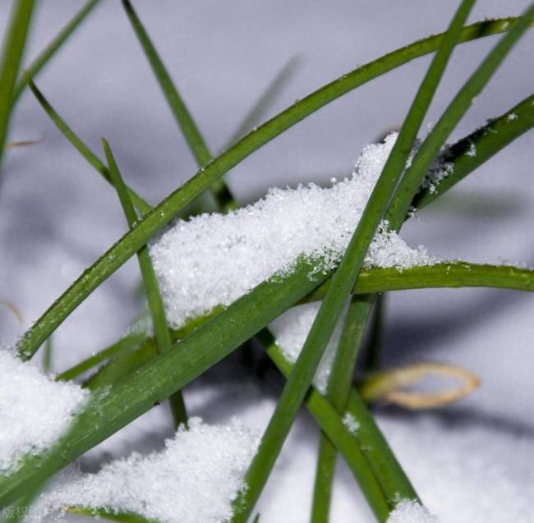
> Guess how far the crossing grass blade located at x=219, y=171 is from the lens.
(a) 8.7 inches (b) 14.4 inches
a
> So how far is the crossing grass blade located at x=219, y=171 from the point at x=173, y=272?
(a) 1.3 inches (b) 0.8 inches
a
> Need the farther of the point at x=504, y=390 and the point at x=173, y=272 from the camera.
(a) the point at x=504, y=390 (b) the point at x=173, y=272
a
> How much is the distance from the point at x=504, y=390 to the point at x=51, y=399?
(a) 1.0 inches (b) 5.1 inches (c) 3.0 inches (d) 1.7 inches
b
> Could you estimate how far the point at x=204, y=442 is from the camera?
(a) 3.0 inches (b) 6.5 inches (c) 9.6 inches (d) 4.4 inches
c
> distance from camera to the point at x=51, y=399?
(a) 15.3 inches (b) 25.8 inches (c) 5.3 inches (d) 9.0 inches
d
